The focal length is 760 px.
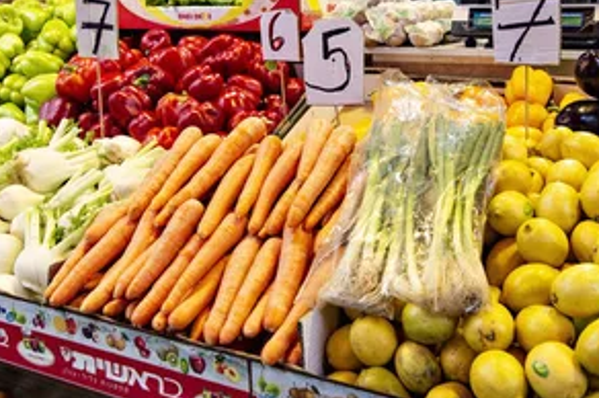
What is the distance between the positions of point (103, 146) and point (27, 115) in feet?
3.72

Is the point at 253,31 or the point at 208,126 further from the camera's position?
the point at 253,31

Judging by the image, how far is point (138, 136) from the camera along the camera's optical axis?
10.2ft

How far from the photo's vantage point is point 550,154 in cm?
184

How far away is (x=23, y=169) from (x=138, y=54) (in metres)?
1.26

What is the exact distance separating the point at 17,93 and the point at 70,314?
2161 millimetres

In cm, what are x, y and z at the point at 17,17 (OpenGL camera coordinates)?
(-151, 98, -417)

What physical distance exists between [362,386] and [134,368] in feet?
2.03

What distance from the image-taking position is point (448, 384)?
143cm

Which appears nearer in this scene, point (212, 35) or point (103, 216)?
point (103, 216)

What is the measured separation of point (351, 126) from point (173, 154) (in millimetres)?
555

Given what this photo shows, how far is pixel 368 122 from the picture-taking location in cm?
236

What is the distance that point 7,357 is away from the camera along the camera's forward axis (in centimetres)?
208

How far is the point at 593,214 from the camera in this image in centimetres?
151

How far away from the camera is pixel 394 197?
1.74 metres

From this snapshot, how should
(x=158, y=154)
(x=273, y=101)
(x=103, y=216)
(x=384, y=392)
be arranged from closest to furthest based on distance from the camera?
(x=384, y=392) → (x=103, y=216) → (x=158, y=154) → (x=273, y=101)

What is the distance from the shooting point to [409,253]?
1.57 m

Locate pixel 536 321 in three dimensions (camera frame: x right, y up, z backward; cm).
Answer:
(43, -22, -137)

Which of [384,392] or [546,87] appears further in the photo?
[546,87]

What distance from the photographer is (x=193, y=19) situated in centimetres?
367

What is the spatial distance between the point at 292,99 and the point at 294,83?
0.27 feet

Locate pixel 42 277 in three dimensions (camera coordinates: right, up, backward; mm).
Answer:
(-648, -195, -2026)

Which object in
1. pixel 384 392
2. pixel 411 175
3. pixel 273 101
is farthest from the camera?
pixel 273 101
